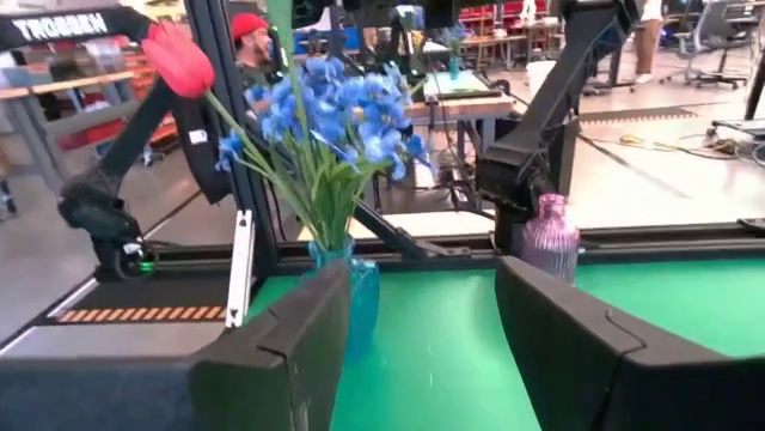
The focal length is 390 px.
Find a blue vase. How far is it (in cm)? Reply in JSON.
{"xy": [363, 297], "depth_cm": 38.3}
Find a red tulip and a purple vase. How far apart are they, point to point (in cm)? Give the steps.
Red tulip: pixel (177, 59), depth ≈ 26.0 cm
Purple vase: pixel (549, 240), depth ≈ 42.2 cm
Offset in the image plane ≈ 34.8 cm
Depth offset = 42.2 - 26.0 = 16.2 cm
Straight-line distance = sqrt(offset in the image plane^2 + depth offset^2) = sqrt(34.8^2 + 16.2^2) = 38.4 cm
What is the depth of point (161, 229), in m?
2.79
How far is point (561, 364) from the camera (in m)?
0.07
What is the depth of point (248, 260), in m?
0.51
